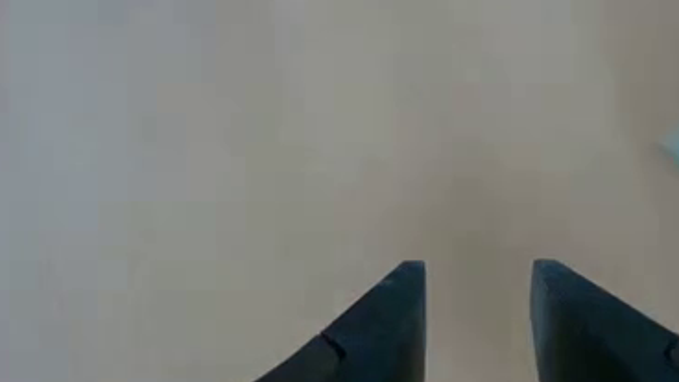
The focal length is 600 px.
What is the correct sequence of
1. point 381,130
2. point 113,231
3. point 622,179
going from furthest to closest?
1. point 113,231
2. point 381,130
3. point 622,179

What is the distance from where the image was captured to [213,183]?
0.205 meters

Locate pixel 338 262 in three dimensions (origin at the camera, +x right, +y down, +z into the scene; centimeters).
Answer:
(0.0, 2.3, 19.2)

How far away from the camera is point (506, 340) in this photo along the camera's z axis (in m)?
0.177

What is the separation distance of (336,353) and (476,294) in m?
0.118

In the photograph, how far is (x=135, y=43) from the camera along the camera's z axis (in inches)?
8.45

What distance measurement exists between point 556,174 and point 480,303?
46mm

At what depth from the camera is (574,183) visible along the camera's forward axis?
0.173 m

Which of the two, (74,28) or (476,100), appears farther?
(74,28)

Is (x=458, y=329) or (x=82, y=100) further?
(x=82, y=100)

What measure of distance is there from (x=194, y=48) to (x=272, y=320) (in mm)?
94

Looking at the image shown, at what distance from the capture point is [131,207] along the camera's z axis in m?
0.213

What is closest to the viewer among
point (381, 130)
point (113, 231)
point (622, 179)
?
point (622, 179)

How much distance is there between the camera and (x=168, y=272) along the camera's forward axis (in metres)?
0.208

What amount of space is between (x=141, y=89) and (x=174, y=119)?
0.053 feet

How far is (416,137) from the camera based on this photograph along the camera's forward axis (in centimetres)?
18.7

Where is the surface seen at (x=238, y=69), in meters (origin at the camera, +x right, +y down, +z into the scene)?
(-0.032, -0.040, 0.204)

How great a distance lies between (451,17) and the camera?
18.5 cm

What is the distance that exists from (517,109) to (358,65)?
0.173 ft

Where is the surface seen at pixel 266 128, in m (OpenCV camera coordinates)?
(-0.023, -0.021, 0.201)

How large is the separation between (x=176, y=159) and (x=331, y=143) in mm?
53

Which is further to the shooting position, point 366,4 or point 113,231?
point 113,231

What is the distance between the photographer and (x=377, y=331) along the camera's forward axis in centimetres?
7.5
